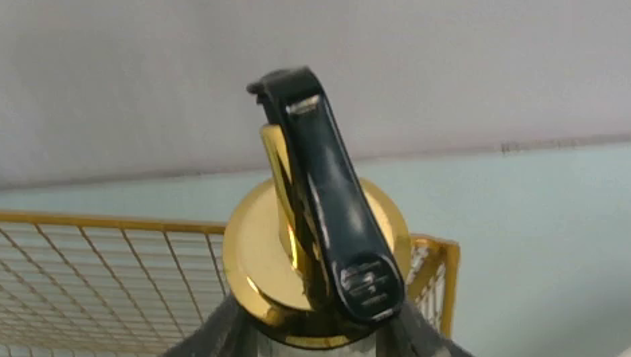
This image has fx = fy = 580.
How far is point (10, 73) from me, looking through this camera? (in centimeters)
33.3cm

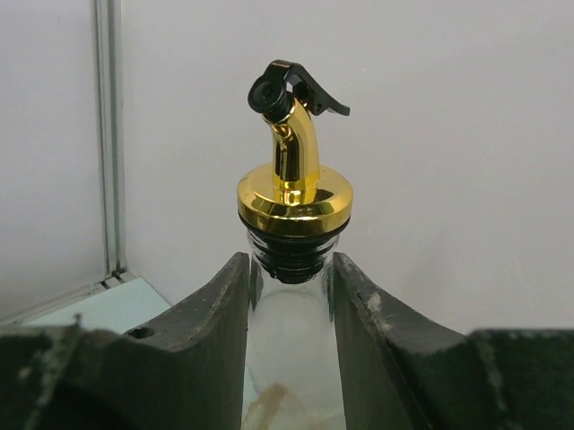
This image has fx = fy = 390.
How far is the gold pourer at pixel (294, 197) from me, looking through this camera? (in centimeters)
10.4cm

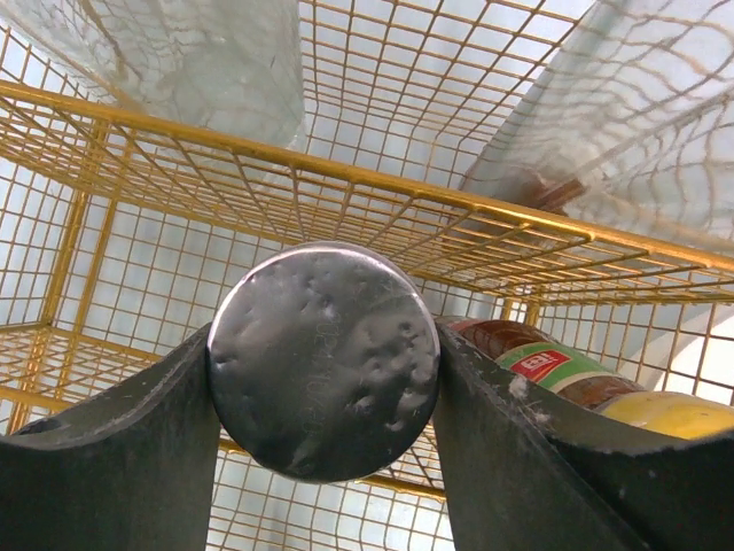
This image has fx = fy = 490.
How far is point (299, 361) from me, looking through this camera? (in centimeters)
11.7cm

